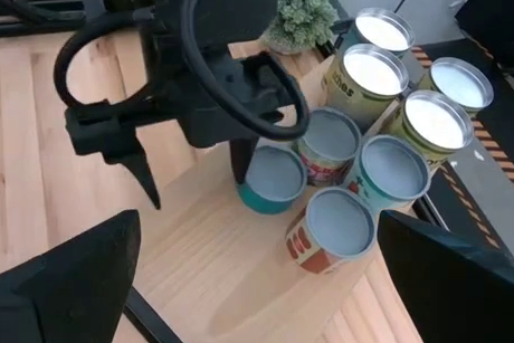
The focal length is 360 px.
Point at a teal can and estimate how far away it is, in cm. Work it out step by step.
Location: (272, 187)
Endpoints: (259, 213), (289, 149)
Size in the image = √((289 - 259)² + (213 - 149)²) = 71 px
Real size ≈ 7.0 cm
Depth = focal length · real size / size in the image = 360 · 7.0 / 71 = 35.5 cm
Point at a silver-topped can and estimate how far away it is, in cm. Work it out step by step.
Location: (365, 78)
Endpoints: (338, 109), (389, 53)
Size in the image = √((389 - 338)² + (109 - 53)²) = 76 px
Real size ≈ 8.1 cm
Depth = focal length · real size / size in the image = 360 · 8.1 / 76 = 38.4 cm
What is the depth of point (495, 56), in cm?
216.2
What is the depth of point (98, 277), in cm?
7.9
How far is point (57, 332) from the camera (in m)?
0.064
